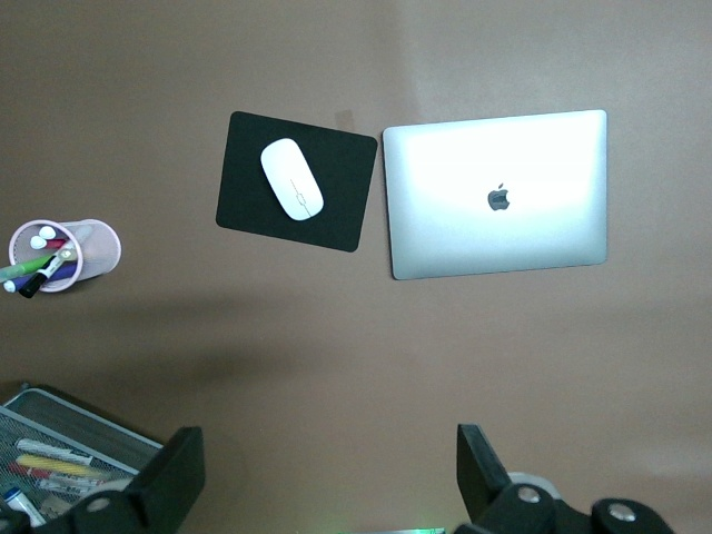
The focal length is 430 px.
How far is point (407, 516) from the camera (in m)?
0.68
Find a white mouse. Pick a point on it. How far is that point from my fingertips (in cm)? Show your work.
Where the fingertips would meet: at (332, 434), depth ≈ 16.4 cm
White mouse: at (290, 177), depth ≈ 58.1 cm
Forward = object depth - fingertip depth = 58.1 - 16.4 = 41.7 cm
Right of the fingertips ≈ -8.2 cm
Down from the fingertips ≈ -18.9 cm
Straight-line distance = √(forward² + right² + down²) = √(41.7² + (-8.2)² + (-18.9)²) = 46.5 cm
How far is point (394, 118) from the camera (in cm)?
58.8
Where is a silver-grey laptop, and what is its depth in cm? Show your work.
Position in the image: (493, 195)
Edges: (388, 204), (605, 186)
Size in pixels = √((605 - 388)² + (204 - 186)²) = 218 px
True size ≈ 30.0 cm
Depth = focal length · true size / size in pixels = 430 · 30.0 / 218 = 59.2 cm
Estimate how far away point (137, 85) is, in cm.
58.9
